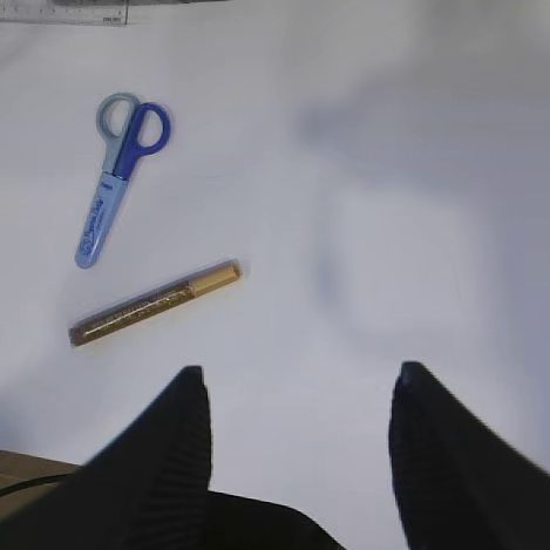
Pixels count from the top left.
fingertips → the scissors (inches) = 12.4
